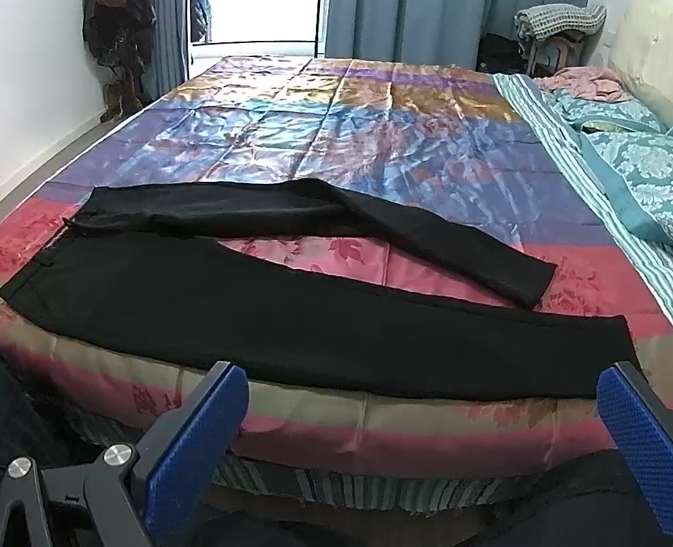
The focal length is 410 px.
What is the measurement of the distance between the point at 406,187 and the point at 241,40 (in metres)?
3.51

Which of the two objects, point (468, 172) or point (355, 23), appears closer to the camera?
point (468, 172)

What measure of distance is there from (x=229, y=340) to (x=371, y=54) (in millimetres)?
2644

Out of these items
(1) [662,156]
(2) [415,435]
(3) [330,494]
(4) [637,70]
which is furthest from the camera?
(4) [637,70]

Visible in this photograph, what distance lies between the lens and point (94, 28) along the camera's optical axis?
2.20 meters

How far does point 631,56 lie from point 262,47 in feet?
10.16

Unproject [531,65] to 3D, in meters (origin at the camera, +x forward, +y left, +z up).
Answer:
(2.252, -1.233, 1.375)

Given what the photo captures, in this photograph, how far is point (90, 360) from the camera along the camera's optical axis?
481 millimetres

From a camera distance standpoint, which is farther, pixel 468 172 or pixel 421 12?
pixel 421 12

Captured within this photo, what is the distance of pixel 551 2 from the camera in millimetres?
2166

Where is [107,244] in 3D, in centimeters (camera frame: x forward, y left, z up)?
(65.0, 41.0, 4.2)

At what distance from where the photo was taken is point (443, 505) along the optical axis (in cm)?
58.5

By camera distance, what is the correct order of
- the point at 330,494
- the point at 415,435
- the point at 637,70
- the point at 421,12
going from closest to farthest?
the point at 415,435, the point at 330,494, the point at 637,70, the point at 421,12

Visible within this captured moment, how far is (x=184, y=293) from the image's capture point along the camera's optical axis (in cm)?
55.8

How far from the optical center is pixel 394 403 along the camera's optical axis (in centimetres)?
45.2

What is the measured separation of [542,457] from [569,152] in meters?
0.94

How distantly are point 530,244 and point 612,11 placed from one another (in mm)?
2243

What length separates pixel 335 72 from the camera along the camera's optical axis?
1.65 metres

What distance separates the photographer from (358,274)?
61.4 cm

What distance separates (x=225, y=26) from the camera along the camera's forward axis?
11.230 feet

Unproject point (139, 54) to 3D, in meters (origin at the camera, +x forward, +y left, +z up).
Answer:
(2.450, 1.511, 1.507)

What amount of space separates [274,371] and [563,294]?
0.44m

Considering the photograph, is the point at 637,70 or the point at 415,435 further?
the point at 637,70
